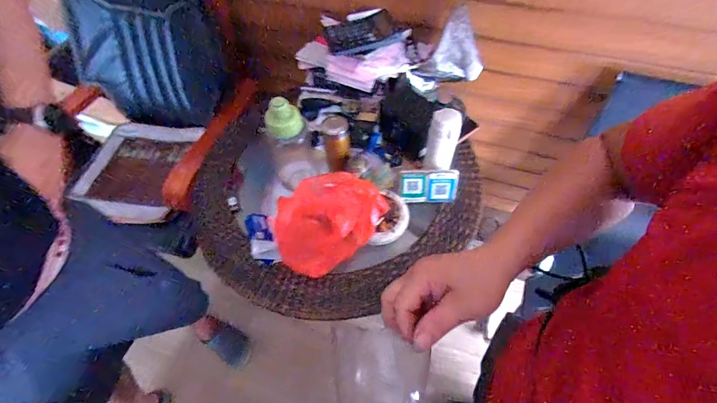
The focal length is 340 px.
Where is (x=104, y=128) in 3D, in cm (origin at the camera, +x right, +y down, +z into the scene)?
(-132.0, -37.6, 176.0)

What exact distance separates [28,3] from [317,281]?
134.6 cm

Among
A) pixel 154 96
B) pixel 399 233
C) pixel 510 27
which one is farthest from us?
pixel 154 96

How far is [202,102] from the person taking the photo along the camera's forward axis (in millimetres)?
1337

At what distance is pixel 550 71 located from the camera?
1.032 metres

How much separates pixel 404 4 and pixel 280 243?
75.8cm

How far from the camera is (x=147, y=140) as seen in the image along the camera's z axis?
1.330 m

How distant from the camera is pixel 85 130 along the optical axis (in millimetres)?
1739

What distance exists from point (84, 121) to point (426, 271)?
2.092m

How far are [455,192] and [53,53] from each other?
59.29 inches

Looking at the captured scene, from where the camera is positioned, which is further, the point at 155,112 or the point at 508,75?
the point at 155,112

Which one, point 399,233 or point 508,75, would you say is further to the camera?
point 508,75

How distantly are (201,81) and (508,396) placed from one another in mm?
1304

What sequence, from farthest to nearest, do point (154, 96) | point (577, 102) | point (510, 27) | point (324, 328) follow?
point (154, 96) > point (577, 102) > point (510, 27) > point (324, 328)

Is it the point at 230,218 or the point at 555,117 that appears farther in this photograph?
the point at 555,117

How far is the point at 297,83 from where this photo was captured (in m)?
1.057

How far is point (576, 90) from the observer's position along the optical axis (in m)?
1.092

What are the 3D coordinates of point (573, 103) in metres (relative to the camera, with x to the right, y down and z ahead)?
(0.722, -0.330, 1.137)

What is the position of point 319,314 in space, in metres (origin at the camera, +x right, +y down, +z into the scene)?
(-0.088, 0.254, 0.763)

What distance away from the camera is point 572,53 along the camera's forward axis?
0.978 meters

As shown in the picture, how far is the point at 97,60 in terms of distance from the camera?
1.231m

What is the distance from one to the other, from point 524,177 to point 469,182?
0.615 metres

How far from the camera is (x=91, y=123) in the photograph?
1743mm
